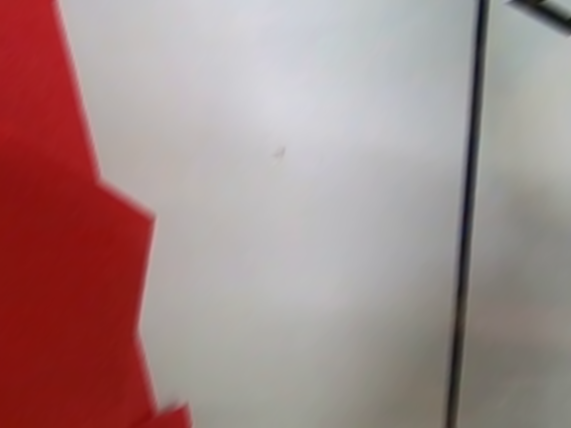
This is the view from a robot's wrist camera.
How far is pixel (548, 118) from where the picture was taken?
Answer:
185 mm.
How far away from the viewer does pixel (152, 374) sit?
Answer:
101 mm.
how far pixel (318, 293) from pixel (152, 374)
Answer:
35 mm.
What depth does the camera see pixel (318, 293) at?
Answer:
127 mm.
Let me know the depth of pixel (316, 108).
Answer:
125 mm.
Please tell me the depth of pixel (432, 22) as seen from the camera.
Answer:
149 mm.
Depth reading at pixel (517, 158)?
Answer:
174 mm.
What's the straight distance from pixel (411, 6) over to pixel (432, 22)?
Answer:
7 mm.
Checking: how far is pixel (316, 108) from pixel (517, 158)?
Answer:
66 mm.
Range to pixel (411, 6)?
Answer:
144 mm.
